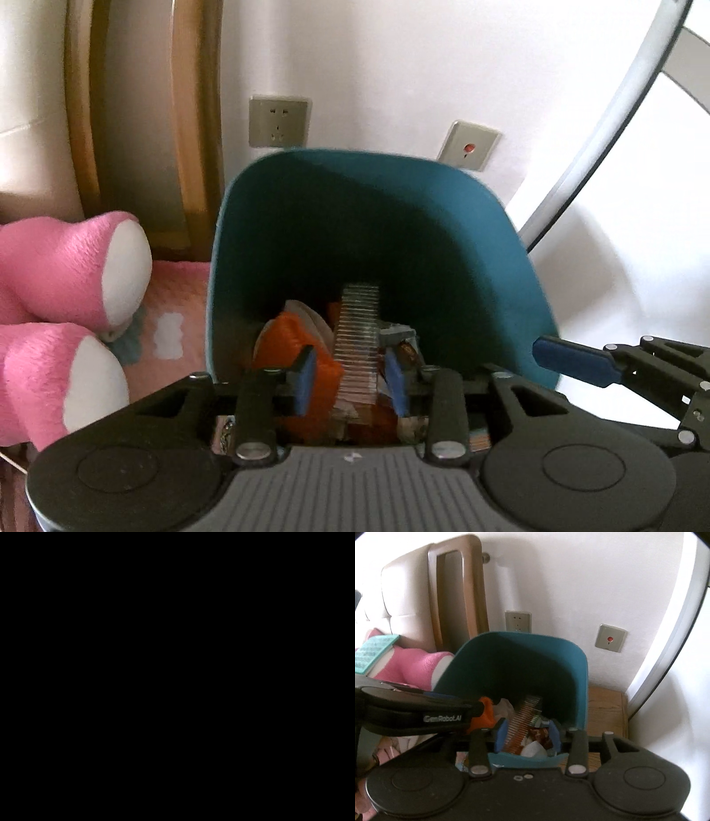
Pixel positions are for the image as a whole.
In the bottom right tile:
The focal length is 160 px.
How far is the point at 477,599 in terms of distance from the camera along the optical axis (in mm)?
354

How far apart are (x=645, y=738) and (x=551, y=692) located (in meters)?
0.366

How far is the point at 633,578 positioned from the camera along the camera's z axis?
27.9cm

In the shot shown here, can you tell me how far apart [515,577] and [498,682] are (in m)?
0.294

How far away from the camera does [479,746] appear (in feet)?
0.240

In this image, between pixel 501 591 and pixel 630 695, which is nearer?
pixel 501 591

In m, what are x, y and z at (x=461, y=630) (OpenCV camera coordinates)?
(-0.214, -0.173, 0.454)

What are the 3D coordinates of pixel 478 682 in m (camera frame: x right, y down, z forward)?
(-0.107, -0.005, 0.329)

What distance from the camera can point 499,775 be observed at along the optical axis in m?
0.053

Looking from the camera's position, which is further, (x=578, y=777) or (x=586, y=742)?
(x=586, y=742)

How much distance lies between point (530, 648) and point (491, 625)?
0.273 m

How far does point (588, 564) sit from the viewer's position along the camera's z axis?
0.297 metres

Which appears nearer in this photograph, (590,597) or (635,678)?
(590,597)

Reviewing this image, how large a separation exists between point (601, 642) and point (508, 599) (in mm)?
312

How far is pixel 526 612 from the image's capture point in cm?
44.7

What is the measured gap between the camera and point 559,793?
44 mm

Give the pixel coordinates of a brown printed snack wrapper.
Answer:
(540, 735)

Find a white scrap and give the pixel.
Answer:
[532, 748]

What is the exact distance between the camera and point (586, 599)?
37.1 cm
